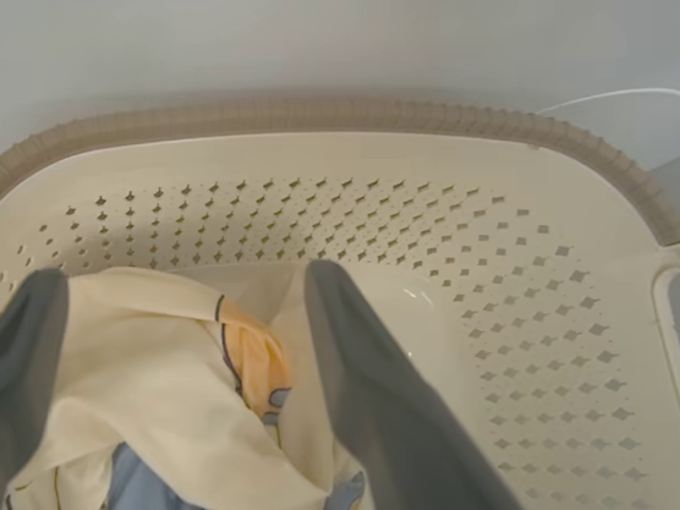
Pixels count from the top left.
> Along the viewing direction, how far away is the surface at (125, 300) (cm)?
23.7cm
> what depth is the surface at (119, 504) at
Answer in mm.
222mm
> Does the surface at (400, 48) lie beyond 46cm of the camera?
Nope
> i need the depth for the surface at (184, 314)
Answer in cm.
23.7cm
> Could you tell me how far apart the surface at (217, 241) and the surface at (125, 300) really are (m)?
0.063m
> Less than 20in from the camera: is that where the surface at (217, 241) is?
Yep
